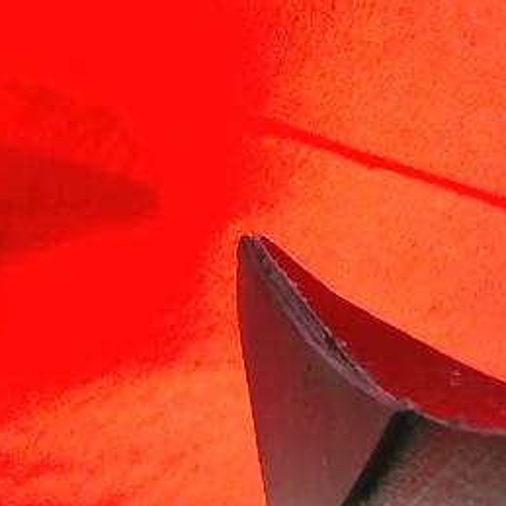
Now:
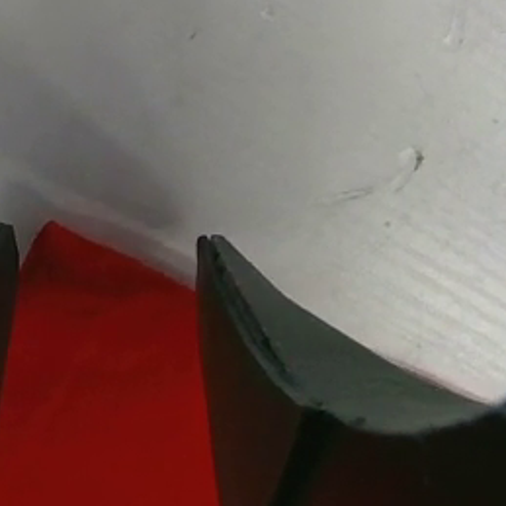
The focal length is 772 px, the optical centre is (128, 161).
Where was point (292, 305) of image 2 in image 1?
on the gripper
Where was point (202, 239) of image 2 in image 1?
on the gripper
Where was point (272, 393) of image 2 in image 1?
on the gripper
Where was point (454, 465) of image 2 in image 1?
on the gripper
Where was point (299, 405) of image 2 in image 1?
on the gripper
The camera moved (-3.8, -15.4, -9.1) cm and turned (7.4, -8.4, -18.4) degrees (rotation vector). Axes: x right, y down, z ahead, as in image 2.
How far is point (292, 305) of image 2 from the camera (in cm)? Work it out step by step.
Same point in image 1: it moves with the camera, so can't triangulate
Depth by eye ≈ 10.4 cm
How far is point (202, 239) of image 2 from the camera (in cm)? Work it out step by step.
Same point in image 1: it moves with the camera, so can't triangulate
Depth by eye ≈ 14.1 cm
